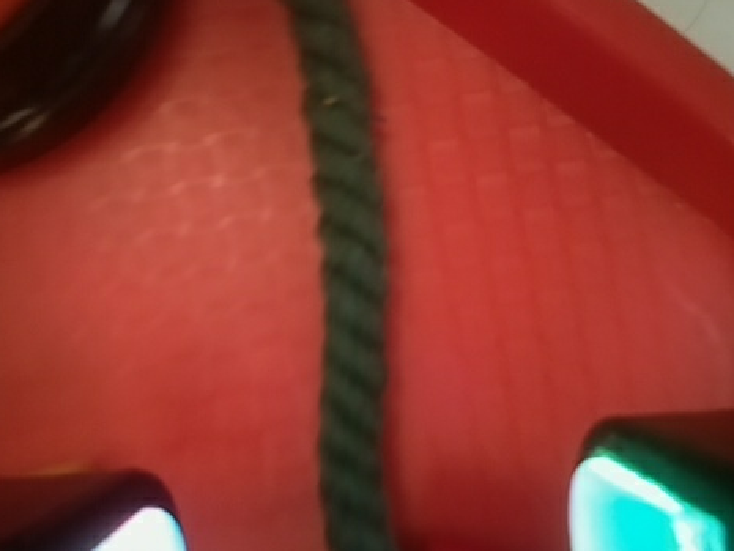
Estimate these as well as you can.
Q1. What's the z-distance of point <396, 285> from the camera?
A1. ~9.5 centimeters.

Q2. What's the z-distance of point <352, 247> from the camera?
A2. ~9.5 centimeters.

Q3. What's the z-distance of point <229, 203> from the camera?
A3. ~9.6 centimeters.

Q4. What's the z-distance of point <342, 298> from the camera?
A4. ~9.4 centimeters.

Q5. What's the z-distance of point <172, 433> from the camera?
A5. ~9.3 centimeters.

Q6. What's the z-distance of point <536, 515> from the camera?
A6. ~9.1 centimeters.

